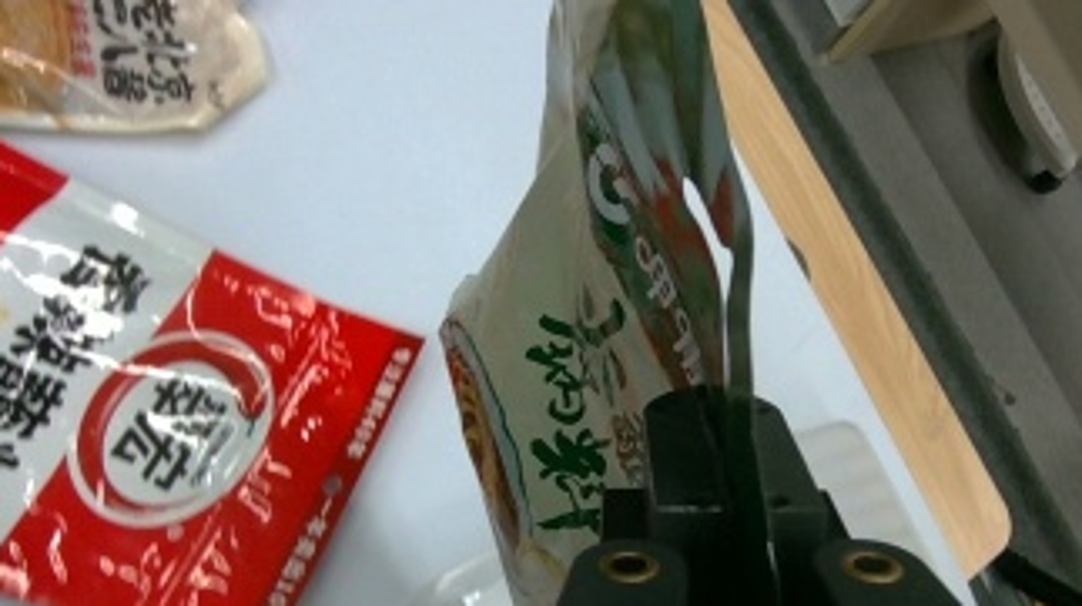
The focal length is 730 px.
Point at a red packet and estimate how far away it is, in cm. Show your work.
Pixel: (165, 396)
Edges: (5, 593), (176, 233)
Size in pixels = √((176 − 5)² + (593 − 233)²) = 399 px
Actual size ≈ 15.5 cm
Distance = focal length × actual size ÷ size in pixels = 730 × 15.5 ÷ 399 = 28.4 cm
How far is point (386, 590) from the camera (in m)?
0.31
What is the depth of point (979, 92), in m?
1.76
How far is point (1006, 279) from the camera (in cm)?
158.1
